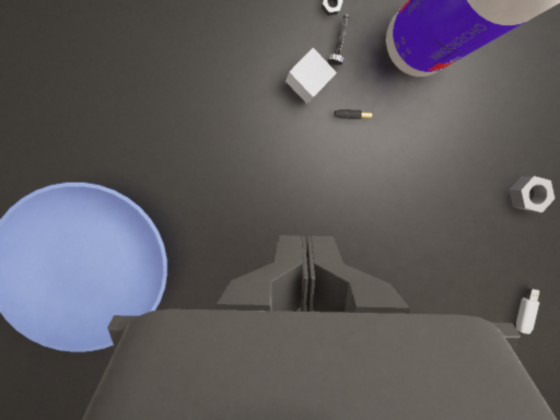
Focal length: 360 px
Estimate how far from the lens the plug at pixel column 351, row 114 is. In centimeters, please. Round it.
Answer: 34 centimeters
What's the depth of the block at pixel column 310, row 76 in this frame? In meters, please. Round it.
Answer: 0.31 meters
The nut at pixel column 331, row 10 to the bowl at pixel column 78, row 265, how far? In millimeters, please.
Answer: 327 millimeters
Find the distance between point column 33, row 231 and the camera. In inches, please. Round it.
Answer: 12 inches
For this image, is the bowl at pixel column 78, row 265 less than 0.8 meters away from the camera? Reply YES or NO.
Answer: YES
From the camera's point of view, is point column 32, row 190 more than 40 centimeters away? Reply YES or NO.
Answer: NO
